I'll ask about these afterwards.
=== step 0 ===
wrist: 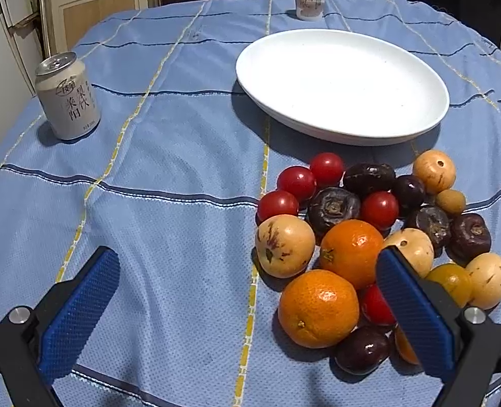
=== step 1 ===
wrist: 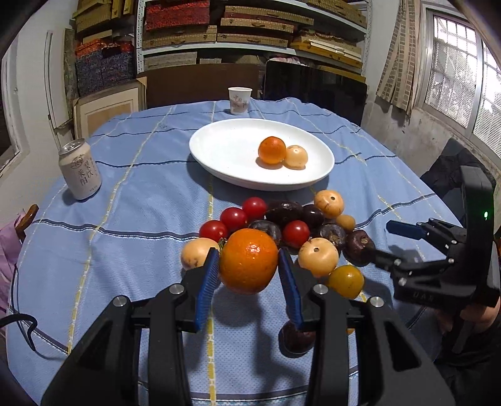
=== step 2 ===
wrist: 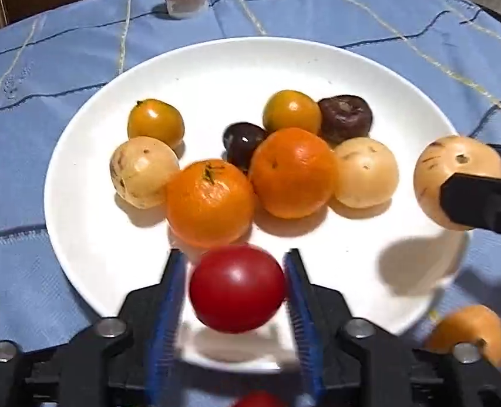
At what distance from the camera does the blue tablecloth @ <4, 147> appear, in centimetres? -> Its depth is about 25.9 cm.
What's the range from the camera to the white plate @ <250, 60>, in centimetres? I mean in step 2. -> 28.2 cm.
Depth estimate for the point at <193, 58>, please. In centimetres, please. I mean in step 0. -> Close to 42.8 cm.
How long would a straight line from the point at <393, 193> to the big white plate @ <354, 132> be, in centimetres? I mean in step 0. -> Just about 6.2 cm.
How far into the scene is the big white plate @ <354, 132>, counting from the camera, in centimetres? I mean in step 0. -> 25.1 cm from the camera.
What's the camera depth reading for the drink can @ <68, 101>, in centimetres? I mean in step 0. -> The camera is 28.2 cm from the drink can @ <68, 101>.
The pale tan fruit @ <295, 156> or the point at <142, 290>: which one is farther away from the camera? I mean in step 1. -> My answer is the pale tan fruit @ <295, 156>.
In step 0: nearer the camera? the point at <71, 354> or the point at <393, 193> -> The point at <71, 354>, it seems.
